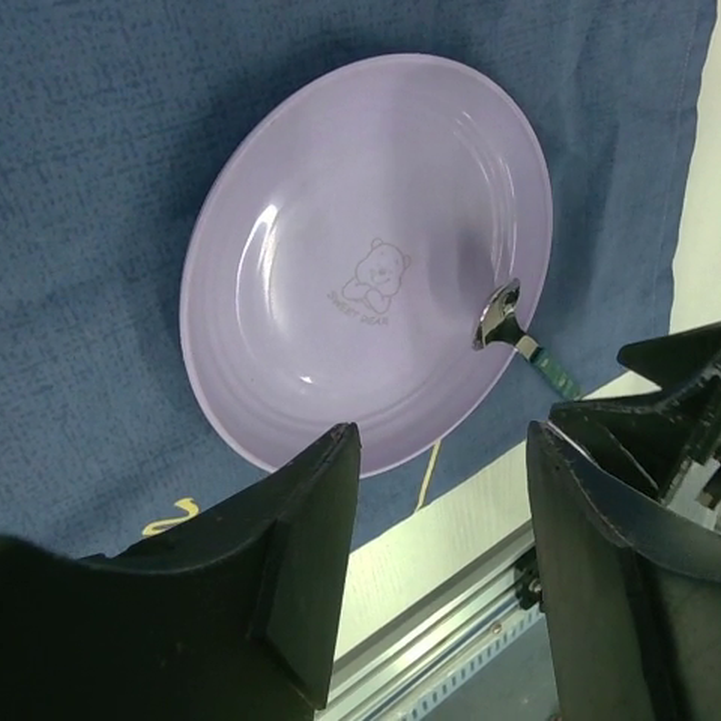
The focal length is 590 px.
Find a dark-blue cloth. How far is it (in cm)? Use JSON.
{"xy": [101, 111], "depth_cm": 18.8}
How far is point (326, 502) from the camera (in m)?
0.11
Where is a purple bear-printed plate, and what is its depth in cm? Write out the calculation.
Location: (361, 226)
Edge pixels: (264, 467), (464, 67)
Size in the image = √((464 - 264)² + (467 - 67)²) = 447 px
Actual size ≈ 19.6 cm
Distance = focal length × actual size / size in the image = 590 × 19.6 / 447 = 25.9 cm
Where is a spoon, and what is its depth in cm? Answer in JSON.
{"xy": [497, 326], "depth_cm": 32.8}
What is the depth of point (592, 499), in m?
0.09
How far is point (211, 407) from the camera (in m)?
0.24
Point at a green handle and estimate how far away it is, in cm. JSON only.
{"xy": [552, 371], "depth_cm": 40.7}
